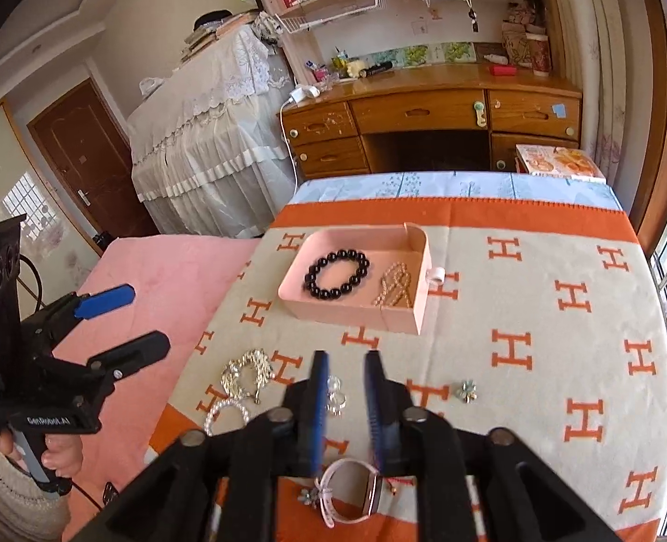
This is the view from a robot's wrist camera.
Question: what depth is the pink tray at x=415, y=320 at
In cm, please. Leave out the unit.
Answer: 28.4

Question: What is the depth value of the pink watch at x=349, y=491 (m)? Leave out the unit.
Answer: 0.213

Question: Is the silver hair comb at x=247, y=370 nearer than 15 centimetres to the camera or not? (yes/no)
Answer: No

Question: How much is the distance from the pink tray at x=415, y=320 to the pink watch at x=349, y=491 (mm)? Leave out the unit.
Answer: 187

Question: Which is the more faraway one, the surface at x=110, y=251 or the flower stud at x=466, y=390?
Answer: surface at x=110, y=251

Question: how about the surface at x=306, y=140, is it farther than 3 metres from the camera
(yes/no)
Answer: No

